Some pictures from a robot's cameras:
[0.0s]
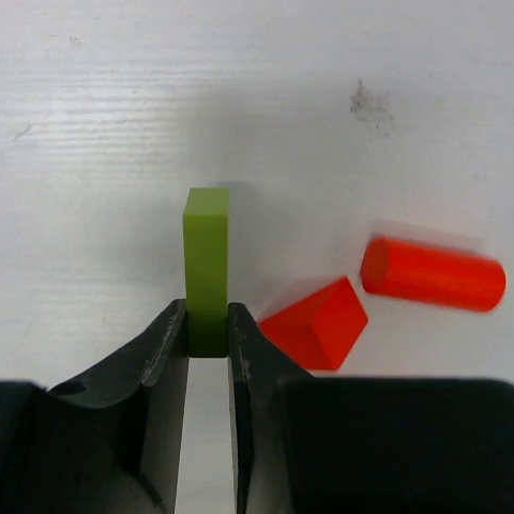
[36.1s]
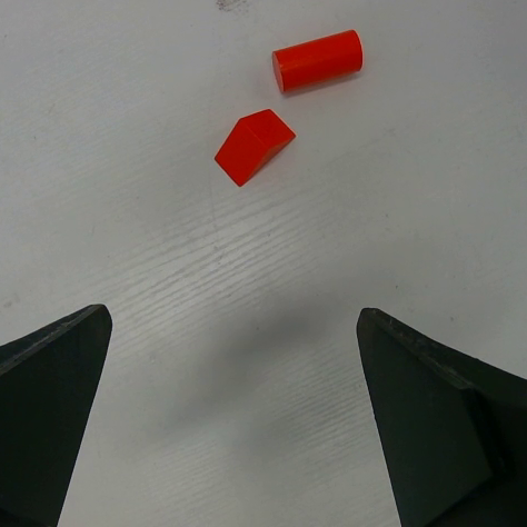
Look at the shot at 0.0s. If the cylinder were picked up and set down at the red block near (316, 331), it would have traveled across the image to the left.
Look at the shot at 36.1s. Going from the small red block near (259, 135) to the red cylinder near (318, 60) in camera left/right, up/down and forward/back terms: 3.5 cm right, 4.5 cm up and 0.4 cm forward.
